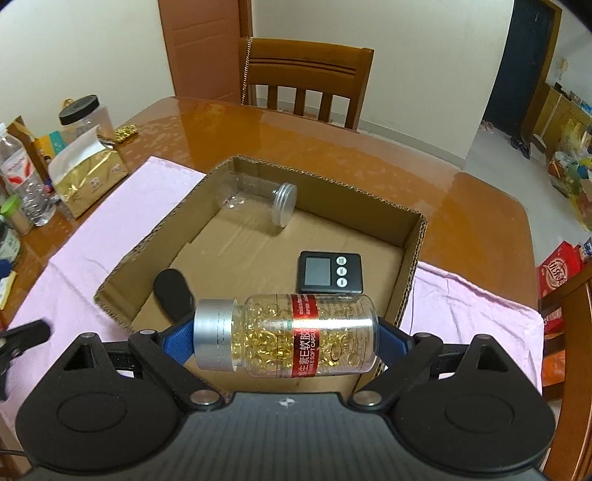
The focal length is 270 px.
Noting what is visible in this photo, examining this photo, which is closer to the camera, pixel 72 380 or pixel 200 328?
pixel 72 380

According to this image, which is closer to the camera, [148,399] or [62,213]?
[148,399]

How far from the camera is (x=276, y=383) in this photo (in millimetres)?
233

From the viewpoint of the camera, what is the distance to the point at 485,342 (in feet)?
0.237

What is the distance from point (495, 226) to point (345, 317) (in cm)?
41.6

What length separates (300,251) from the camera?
12.67 inches

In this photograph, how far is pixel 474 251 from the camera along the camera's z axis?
334mm

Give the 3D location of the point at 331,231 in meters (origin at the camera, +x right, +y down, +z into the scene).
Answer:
(0.056, -0.028, 0.339)

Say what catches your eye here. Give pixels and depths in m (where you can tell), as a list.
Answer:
- black oval case [173,292]: 0.272 m
- empty clear jar [258,199]
- open cardboard box [411,259]: 0.252 m
- capsule bottle [289,335]: 0.111 m
- black digital timer [330,273]: 0.290 m

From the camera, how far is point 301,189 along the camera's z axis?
0.331 metres

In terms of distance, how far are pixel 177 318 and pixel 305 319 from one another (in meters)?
0.187

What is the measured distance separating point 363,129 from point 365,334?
217.8 cm

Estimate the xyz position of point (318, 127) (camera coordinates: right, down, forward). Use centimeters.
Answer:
(6.4, -25.3, 51.2)

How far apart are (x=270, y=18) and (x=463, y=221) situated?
6.772 ft

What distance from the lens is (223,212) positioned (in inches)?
13.97

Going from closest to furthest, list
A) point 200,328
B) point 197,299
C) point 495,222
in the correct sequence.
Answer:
point 200,328
point 197,299
point 495,222

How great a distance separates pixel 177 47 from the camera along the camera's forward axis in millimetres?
1187

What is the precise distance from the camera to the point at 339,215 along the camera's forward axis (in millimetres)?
334
